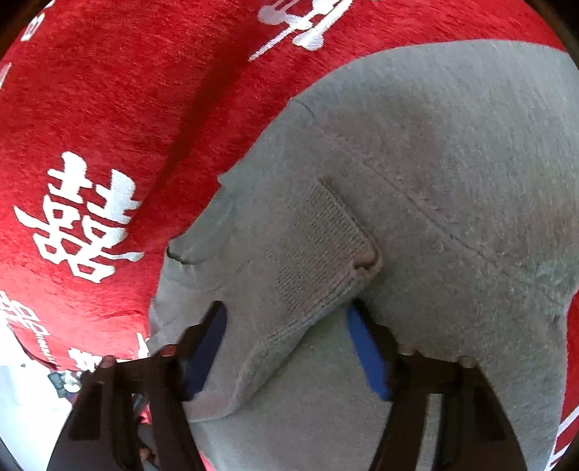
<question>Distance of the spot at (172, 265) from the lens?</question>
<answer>0.26 m.</answer>
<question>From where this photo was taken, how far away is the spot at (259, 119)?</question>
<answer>0.17 m.</answer>
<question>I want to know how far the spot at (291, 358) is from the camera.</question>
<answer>0.15 m.</answer>
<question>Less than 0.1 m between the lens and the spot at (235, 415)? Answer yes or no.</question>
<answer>No.</answer>
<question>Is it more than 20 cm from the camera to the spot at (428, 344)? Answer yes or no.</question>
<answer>No.</answer>
